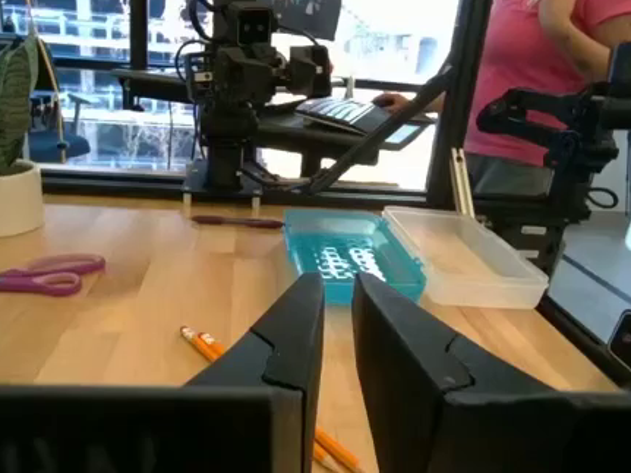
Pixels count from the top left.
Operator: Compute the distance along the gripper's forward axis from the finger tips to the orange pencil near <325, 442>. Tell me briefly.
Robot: Roughly 143 millimeters.
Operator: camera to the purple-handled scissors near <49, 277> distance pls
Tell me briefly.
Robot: I'd estimate 471 millimeters.
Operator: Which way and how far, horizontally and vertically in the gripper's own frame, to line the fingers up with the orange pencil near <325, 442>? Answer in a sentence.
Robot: It's 9 millimeters to the right and 191 millimeters down in the gripper's frame.
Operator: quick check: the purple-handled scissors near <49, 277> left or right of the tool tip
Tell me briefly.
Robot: Left for the purple-handled scissors near <49, 277>.
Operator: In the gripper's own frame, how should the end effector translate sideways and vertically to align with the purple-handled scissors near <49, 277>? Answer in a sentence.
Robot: It's 258 millimeters to the left and 165 millimeters down in the gripper's frame.
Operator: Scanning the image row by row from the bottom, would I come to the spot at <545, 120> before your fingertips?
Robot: No.
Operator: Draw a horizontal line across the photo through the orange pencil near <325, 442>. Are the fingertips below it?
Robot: No.
